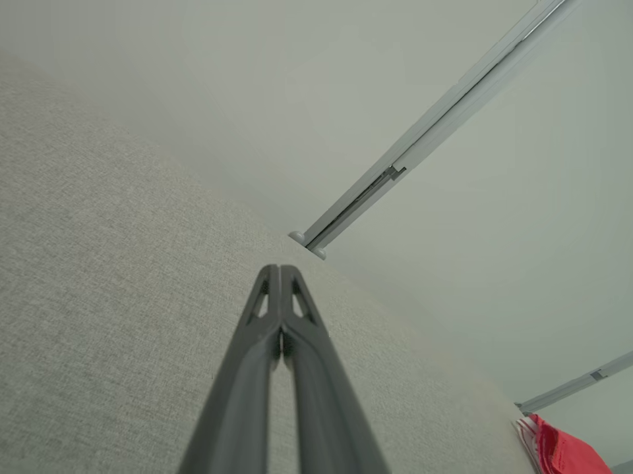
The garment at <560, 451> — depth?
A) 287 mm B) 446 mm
B) 446 mm
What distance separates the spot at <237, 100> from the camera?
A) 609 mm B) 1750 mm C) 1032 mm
A) 609 mm
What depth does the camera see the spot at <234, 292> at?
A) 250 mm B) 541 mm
A) 250 mm
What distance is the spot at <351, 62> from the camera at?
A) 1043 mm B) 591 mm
B) 591 mm
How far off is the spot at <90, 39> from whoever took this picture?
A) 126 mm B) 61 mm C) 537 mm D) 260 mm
C) 537 mm
